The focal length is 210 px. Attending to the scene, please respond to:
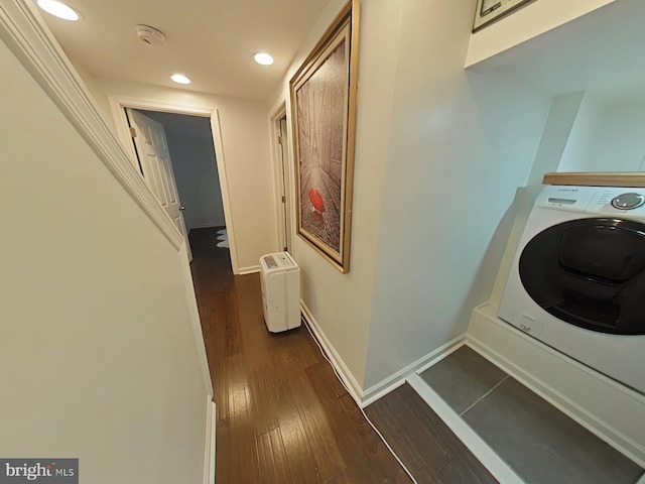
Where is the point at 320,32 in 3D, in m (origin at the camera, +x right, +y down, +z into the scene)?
(-0.01, -1.14, 1.15)

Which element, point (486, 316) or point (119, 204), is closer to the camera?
point (119, 204)

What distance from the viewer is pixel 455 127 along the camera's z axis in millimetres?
969

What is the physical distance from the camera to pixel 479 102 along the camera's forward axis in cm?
100

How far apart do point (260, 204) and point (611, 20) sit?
2.69 m

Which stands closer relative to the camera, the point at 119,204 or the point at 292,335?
the point at 119,204

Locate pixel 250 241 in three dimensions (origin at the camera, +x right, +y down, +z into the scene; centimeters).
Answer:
(-96, -1, 282)

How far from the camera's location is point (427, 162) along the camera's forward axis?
37.6 inches

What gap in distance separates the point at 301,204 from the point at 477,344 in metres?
1.78

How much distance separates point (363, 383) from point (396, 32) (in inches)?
64.2

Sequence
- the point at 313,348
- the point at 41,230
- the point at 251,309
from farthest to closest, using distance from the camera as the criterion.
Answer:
1. the point at 251,309
2. the point at 313,348
3. the point at 41,230

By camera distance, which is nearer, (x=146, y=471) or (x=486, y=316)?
(x=146, y=471)

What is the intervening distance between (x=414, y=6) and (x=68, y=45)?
216 centimetres

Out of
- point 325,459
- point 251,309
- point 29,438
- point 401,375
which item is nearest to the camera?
point 29,438

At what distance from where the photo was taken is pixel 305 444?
1091mm

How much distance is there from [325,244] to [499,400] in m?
1.43

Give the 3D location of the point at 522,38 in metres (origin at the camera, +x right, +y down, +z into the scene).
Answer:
(0.73, -0.74, 0.77)

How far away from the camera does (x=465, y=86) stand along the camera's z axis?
0.94 metres

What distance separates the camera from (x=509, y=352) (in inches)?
57.1

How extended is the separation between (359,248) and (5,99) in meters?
1.04

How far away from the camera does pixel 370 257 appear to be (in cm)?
102

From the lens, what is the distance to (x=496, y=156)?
119cm

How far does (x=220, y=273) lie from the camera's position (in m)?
2.82
